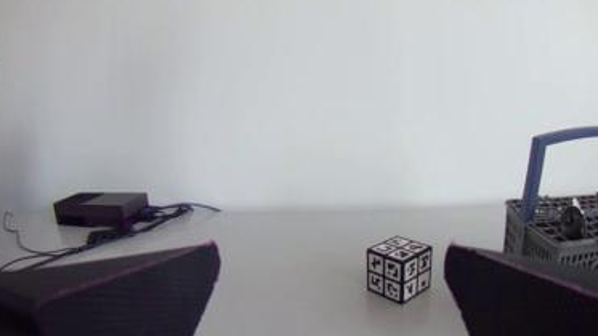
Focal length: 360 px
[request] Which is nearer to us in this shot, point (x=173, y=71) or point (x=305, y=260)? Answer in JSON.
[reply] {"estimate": "point (x=305, y=260)"}
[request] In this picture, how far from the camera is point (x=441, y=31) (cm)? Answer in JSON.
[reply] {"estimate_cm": 70.2}
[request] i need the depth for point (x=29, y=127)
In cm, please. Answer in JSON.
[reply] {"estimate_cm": 94.4}
